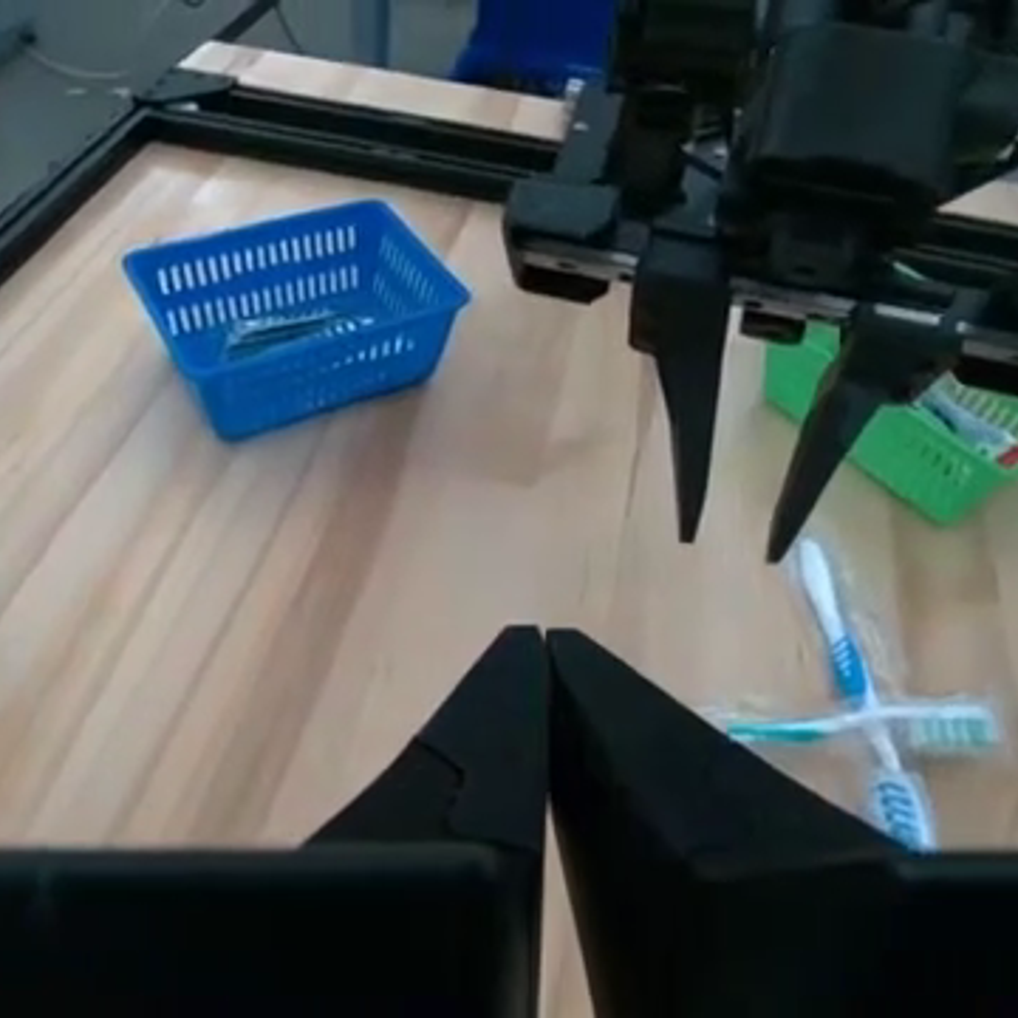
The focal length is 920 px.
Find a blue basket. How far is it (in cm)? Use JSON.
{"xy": [337, 258], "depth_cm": 54.1}
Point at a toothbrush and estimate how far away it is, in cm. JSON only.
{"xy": [897, 793], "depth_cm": 35.4}
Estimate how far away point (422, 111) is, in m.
0.73
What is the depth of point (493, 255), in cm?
60.8
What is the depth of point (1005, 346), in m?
0.27
